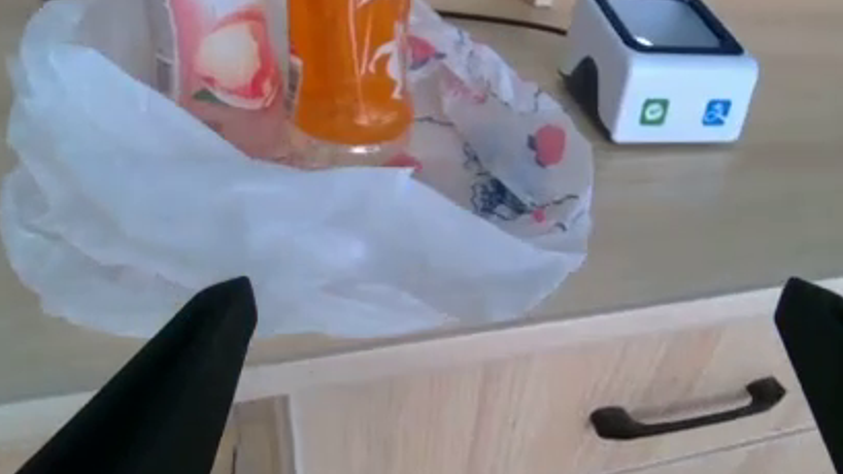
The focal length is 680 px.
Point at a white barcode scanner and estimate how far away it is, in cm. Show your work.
Location: (658, 69)
Edges: (566, 61), (757, 72)
Size in pixels = sqrt((757 - 566)**2 + (72 - 61)**2) = 191 px
Physical size ~ 12.6 cm
Distance = focal length * physical size / size in pixels = 680 * 12.6 / 191 = 44.9 cm
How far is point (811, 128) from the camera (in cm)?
49.9
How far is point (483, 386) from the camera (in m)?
0.330
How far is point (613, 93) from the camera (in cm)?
42.5
